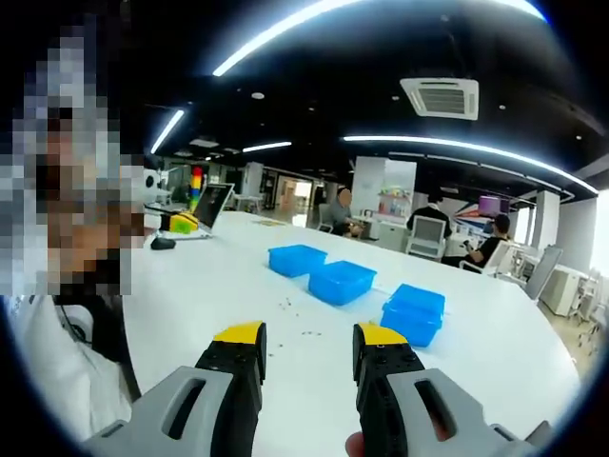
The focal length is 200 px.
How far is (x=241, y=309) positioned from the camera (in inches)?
14.13

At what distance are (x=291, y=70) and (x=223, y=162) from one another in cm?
378.7

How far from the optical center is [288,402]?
173mm

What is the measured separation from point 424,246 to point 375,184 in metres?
2.706

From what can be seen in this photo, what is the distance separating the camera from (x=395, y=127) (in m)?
3.044

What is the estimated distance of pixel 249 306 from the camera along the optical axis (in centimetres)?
37.8

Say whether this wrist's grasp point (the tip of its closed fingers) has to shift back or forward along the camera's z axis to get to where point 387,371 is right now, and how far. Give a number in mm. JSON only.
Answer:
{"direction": "back", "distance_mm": 69}

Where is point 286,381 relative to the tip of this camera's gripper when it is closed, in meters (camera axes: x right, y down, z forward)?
(-0.039, 0.141, 0.080)

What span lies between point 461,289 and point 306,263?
1.896ft

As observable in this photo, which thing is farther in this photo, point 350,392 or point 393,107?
point 393,107

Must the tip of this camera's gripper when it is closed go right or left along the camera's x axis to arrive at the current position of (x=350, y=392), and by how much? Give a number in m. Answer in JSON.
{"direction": "right", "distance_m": 0.043}

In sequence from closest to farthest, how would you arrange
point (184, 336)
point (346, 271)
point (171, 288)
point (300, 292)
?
point (184, 336)
point (171, 288)
point (300, 292)
point (346, 271)

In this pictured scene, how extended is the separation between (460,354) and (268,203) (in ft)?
16.475

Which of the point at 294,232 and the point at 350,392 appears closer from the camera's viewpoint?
the point at 350,392

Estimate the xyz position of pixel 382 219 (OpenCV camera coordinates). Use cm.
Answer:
(148.7, -21.4, 389.7)

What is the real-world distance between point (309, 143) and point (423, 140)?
8.888ft

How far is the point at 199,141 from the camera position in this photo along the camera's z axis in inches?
173.43

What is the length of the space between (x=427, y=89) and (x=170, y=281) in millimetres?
2657

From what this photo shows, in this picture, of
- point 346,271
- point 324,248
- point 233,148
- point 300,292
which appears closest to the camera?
point 300,292

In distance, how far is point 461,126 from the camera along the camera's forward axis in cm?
217.0

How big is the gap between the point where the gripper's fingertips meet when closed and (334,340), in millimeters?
227

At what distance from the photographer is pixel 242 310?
1.171 ft

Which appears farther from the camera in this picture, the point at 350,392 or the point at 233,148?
the point at 233,148

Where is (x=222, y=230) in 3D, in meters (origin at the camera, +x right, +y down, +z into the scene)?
(-0.456, 0.004, 1.001)

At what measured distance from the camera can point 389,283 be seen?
599mm

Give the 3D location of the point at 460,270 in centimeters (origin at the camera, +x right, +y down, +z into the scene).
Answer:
(77.6, 20.9, 80.5)

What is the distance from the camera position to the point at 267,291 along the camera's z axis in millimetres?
454
